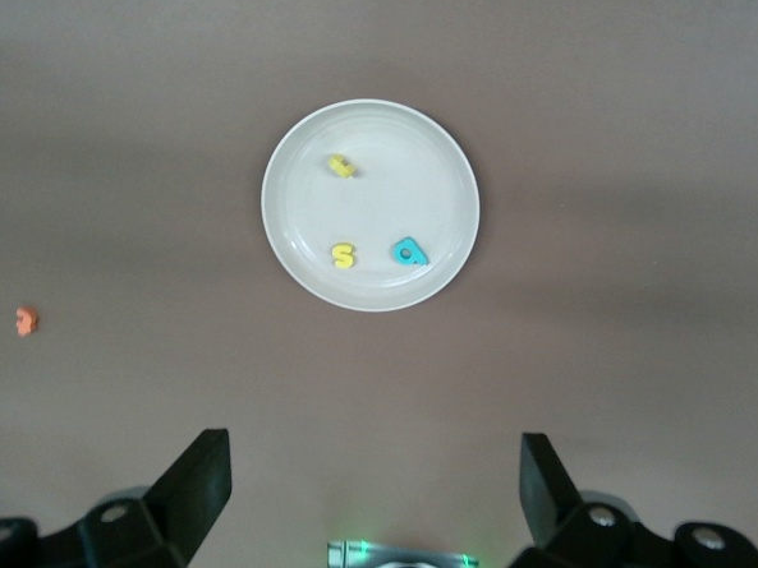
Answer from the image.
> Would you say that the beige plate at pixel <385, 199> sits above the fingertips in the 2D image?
yes
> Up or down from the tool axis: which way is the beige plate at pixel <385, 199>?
up
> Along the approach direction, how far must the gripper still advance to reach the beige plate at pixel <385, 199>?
313 mm
